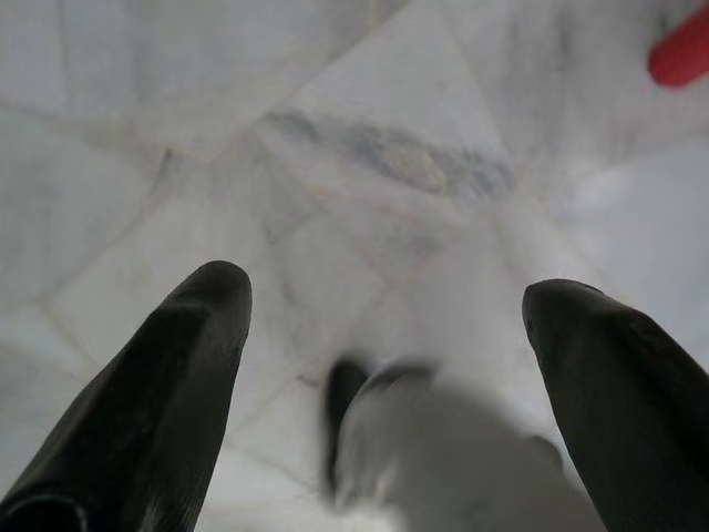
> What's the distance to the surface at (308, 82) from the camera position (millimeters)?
About 661 mm.
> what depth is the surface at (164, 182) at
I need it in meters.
It's 0.64 m away.
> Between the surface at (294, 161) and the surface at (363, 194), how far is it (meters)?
It comes to 0.11 m.
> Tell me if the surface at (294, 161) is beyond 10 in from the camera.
Yes
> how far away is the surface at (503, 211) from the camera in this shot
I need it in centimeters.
I'd estimate 67 cm.
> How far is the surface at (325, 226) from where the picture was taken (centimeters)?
Roughly 65 cm.
